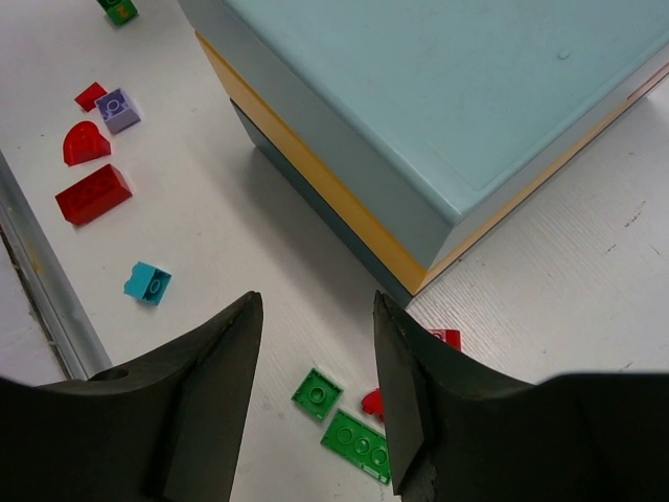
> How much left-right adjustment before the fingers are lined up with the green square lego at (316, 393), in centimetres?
left 1.0 centimetres
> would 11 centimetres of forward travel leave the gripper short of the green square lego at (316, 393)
nope
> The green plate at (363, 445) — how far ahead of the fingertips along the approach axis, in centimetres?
1.1 centimetres
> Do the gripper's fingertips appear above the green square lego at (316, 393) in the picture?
yep
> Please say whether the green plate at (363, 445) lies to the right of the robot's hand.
yep
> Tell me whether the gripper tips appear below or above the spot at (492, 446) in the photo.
above
